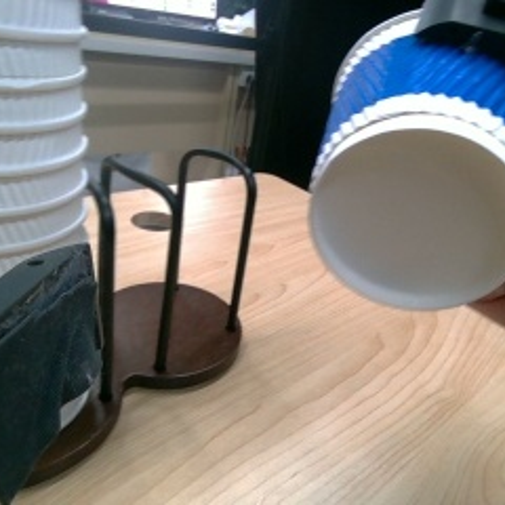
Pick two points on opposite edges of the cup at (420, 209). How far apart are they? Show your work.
True size ≈ 7.6 cm
Opposite edges: (396, 306), (460, 49)
Size in pixels = √((460 − 396)² + (306 − 49)²) = 265 px
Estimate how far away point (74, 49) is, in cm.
16.9
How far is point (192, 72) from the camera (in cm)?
170.5
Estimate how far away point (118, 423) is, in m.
0.26
